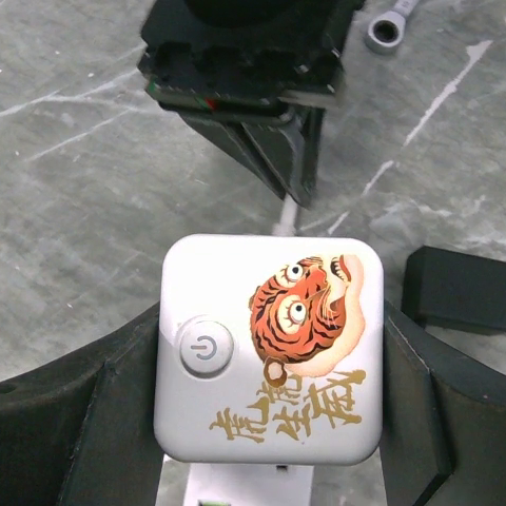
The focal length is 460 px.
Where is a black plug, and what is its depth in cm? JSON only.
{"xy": [460, 290], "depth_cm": 21.5}
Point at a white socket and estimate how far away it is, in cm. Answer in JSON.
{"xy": [263, 276], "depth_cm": 11.2}
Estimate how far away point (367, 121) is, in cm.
26.2
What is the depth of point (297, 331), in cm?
11.0
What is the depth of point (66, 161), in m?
0.23
